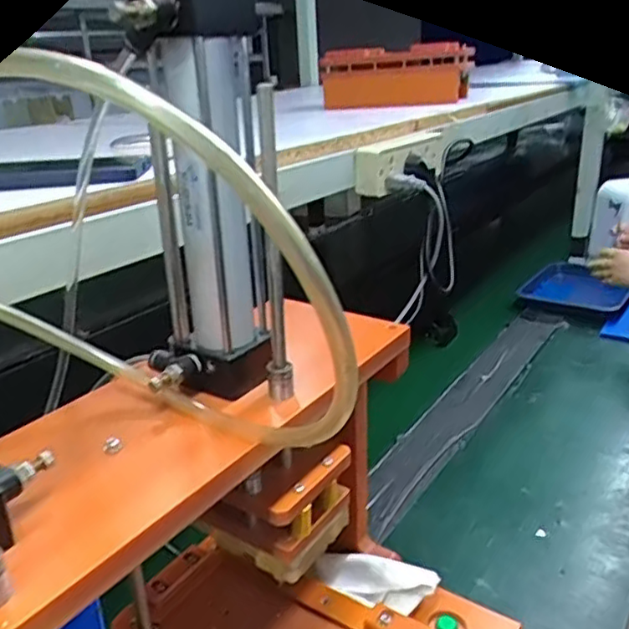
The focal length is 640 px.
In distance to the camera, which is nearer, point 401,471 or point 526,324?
point 401,471

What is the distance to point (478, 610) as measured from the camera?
51.7cm

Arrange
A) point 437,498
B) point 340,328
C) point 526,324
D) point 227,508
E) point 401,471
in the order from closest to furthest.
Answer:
point 340,328 < point 227,508 < point 437,498 < point 401,471 < point 526,324

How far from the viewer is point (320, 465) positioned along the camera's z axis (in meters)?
0.391

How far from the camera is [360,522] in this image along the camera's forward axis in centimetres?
54.4

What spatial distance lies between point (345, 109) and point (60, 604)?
0.994 meters

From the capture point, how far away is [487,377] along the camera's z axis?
1194 mm

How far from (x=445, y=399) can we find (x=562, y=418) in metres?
0.187

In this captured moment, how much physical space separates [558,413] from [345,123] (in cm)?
59.3

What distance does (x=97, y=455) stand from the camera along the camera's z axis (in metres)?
0.323

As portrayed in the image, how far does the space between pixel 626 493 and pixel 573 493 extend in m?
0.074

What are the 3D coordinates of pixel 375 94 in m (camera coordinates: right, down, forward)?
(0.103, -0.374, 1.091)

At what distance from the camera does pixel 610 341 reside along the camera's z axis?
4.405ft

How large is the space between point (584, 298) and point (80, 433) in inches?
50.91

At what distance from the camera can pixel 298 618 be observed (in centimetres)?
48.3

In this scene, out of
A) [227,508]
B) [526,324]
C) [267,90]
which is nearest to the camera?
[267,90]

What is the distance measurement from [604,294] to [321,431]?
4.169ft

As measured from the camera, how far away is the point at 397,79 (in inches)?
41.78

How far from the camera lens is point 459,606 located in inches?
20.57

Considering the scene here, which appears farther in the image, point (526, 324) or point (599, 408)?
point (526, 324)

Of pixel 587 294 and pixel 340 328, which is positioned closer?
pixel 340 328

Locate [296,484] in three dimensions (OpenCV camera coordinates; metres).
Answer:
(-0.010, 0.098, 0.372)

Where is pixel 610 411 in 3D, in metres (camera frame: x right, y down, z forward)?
(0.484, 0.160, 1.054)
